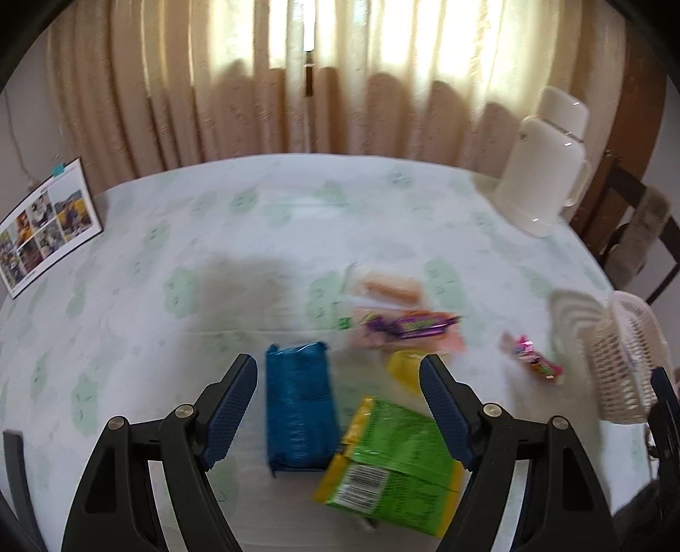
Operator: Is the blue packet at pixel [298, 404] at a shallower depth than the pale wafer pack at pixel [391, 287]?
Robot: Yes.
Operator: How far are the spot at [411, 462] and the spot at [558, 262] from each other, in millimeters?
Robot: A string stretched from the spot at [411, 462] to the spot at [558, 262] would measure 371 millimeters.
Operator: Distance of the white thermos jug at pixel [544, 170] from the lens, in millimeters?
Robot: Along the camera's viewing axis, the white thermos jug at pixel [544, 170] is 264 millimeters out.
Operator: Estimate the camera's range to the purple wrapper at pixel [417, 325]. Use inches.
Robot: Looking through the camera, the purple wrapper at pixel [417, 325] is about 7.9 inches away.
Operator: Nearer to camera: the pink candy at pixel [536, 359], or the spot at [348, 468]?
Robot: Between the spot at [348, 468] and the pink candy at pixel [536, 359], the nearer to the camera turns out to be the spot at [348, 468].
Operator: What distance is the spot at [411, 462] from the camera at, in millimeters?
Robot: From the viewpoint of this photo, the spot at [411, 462] is 133 millimeters away.
